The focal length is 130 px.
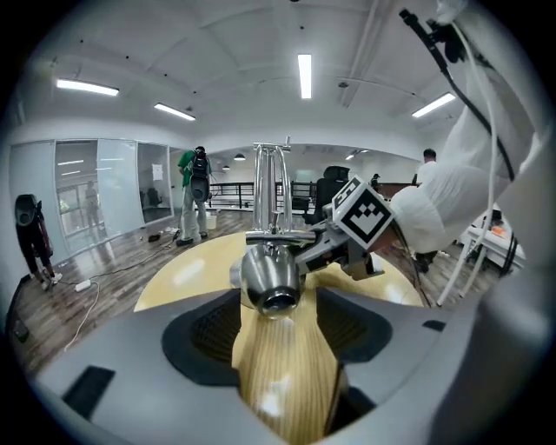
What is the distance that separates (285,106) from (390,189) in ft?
17.57

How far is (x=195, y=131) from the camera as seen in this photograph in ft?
12.38

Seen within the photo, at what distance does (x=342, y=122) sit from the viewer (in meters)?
2.95

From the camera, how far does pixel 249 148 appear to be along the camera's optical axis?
12.752 feet

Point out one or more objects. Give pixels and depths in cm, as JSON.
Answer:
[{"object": "person", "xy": [195, 195], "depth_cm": 179.9}]

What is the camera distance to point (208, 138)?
3818 millimetres

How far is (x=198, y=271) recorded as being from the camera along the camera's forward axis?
0.913ft

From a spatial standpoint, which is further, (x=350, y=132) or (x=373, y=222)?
(x=350, y=132)

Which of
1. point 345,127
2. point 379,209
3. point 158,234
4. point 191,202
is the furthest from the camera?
point 345,127

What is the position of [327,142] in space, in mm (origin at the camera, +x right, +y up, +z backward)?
(1332, 2275, -3232)

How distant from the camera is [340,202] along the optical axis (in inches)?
6.50

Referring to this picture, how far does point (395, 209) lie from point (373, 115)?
475.8 cm

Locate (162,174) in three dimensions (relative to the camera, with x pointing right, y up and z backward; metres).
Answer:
(-3.591, 1.499, -3.112)

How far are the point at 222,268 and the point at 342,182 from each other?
5.124ft

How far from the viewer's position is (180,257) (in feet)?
1.07

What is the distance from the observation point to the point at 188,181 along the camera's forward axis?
1752 mm

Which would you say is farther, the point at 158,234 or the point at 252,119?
the point at 252,119

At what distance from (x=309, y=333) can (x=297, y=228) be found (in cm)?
265.4
